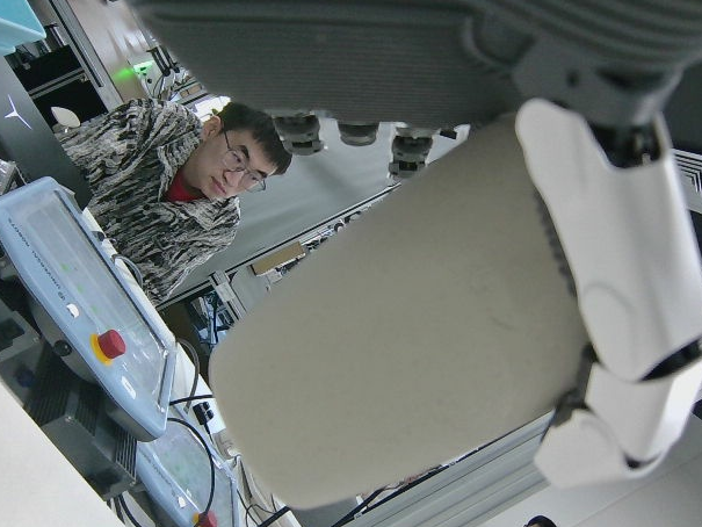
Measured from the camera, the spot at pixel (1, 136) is 76 cm away.
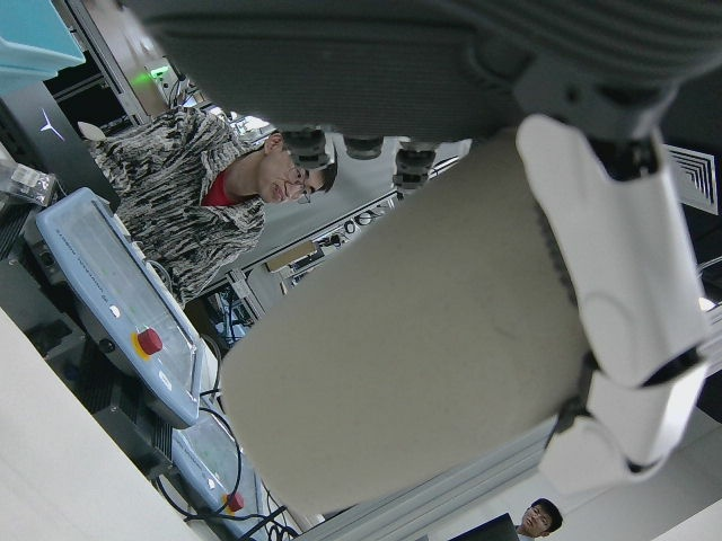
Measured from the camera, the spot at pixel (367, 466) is 12 cm away.
